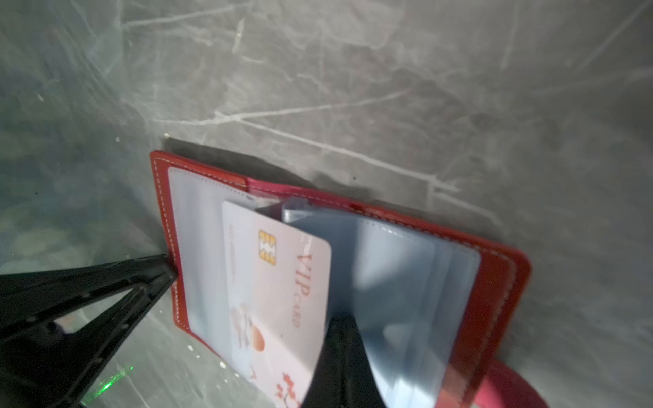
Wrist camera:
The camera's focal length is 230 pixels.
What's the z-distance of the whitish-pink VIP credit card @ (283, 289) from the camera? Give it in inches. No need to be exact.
around 4 inches
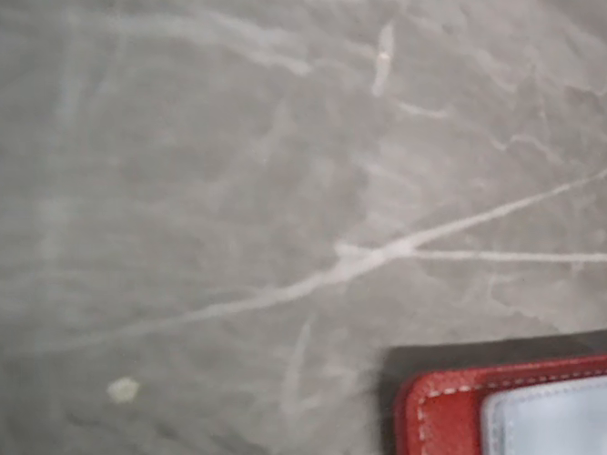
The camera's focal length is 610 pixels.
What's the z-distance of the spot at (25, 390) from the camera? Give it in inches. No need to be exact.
around 3 inches
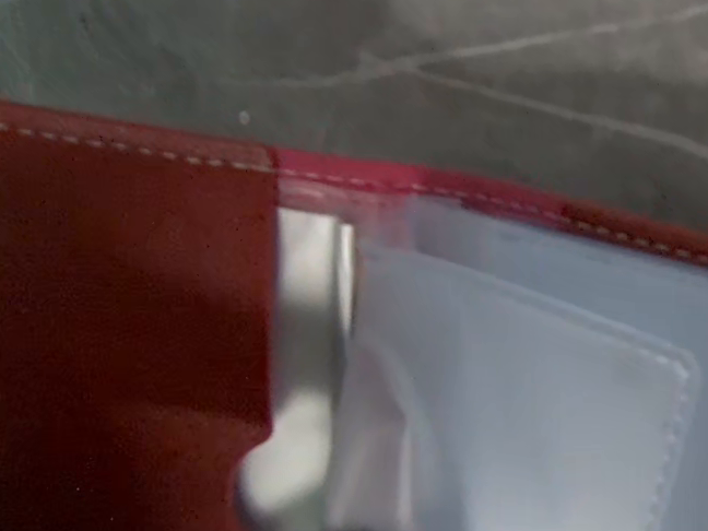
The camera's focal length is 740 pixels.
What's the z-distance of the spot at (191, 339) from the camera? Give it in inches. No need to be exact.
around 5 inches
